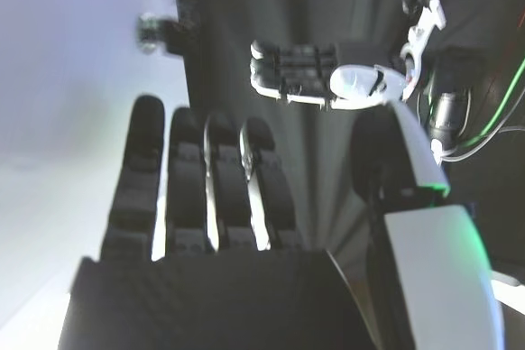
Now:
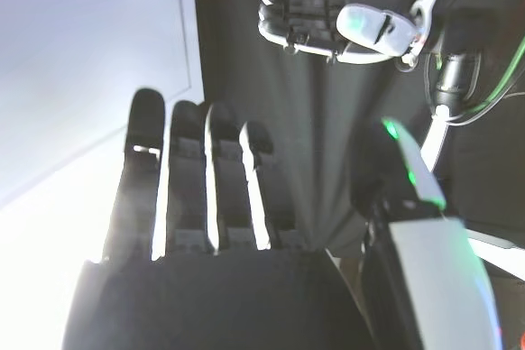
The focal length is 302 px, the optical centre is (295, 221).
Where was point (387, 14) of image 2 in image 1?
[378, 70]
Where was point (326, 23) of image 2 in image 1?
[318, 72]
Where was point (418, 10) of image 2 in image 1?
[407, 54]
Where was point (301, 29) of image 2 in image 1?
[293, 80]
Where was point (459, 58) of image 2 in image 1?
[450, 97]
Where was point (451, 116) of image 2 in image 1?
[445, 151]
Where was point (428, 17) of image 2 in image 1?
[418, 62]
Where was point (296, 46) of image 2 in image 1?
[288, 97]
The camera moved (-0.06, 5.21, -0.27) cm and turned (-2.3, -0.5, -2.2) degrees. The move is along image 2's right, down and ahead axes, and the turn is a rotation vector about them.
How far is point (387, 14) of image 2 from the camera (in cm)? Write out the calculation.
In image 1: (378, 70)
Lens distortion: small
Corrected for the turn = (378, 70) rotated by (2.3, 0.5, 2.2) degrees = (389, 58)
Parallax in y = 58 - 14 = 44 px
Pixels from centre = 58 - 221 = -163 px
Depth = (focal length · move down - pixels from centre · move ahead) / parallax = (302 · 5.21 - (-163) · (-0.27)) / 44 = (1573.42 - 44.01) / 44 = 1529.41 / 44 = 34.8 cm
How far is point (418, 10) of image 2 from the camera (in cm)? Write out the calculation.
In image 1: (407, 54)
Lens distortion: too large to triangulate
Depth ≈ 42.9 cm
